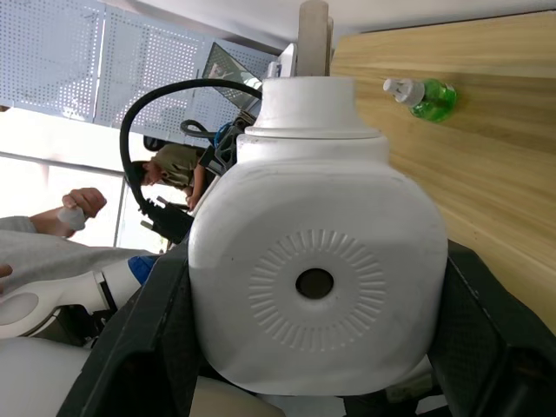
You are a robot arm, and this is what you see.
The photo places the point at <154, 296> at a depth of 0.066 m.
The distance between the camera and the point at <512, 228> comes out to 0.303 m.
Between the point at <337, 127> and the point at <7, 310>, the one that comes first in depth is the point at <337, 127>.
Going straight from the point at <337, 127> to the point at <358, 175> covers 0.012 m.
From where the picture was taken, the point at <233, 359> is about 0.078 m away.
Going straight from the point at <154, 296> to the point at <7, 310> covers 0.324 m.
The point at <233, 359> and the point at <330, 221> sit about 0.039 m from each other.
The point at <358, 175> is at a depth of 0.067 m.
